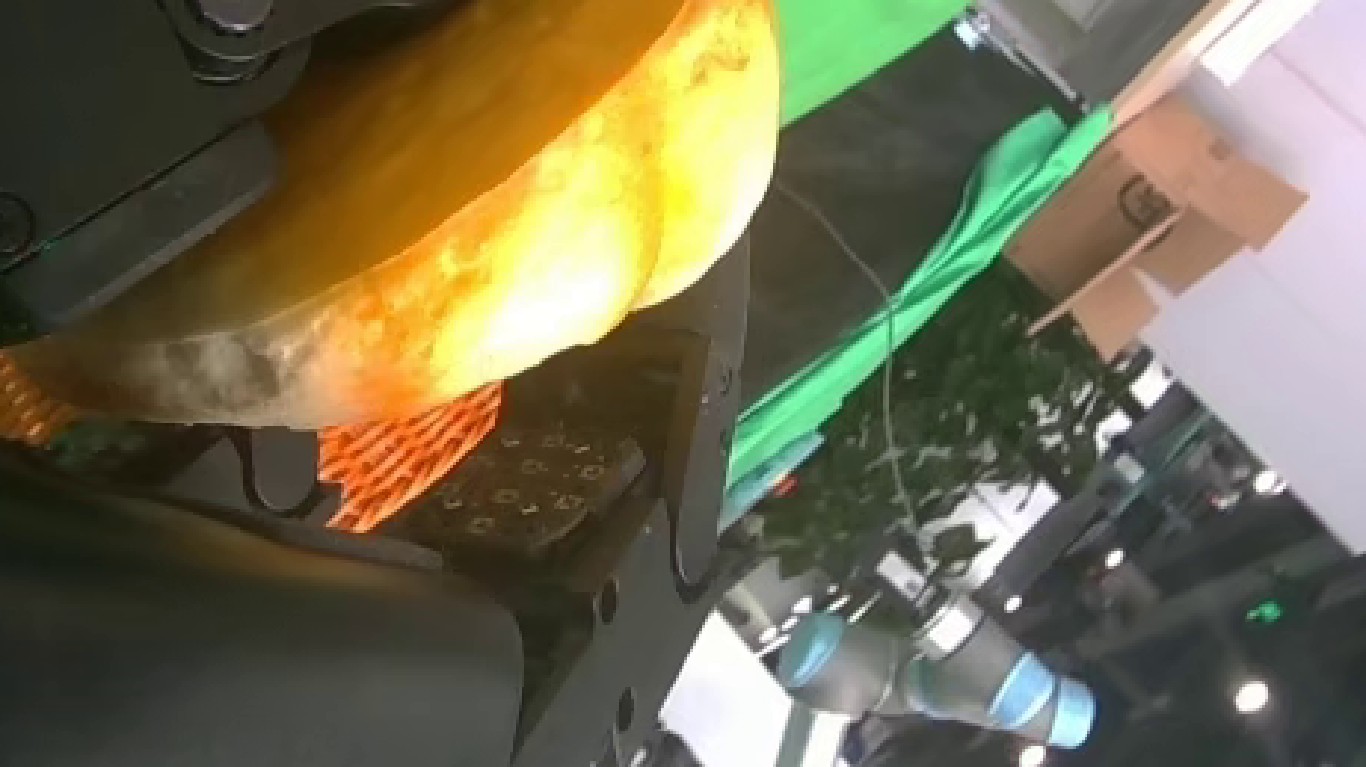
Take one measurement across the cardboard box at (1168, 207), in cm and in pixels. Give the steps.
Real size ≈ 48.2 cm
Edges: (1058, 318), (1230, 147)
Apparent size = √((1230 - 1058)² + (318 - 147)²) = 243 px
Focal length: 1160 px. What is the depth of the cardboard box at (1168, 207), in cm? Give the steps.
Distance from the camera = focal length · real size / apparent size = 1160 · 48.2 / 243 = 230.1 cm
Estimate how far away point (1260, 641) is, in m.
5.553
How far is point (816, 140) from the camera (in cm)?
115.7
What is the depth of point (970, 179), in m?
1.180
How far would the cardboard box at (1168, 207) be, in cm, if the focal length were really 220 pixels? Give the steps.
Distance from the camera = focal length · real size / apparent size = 220 · 48.2 / 243 = 43.6 cm
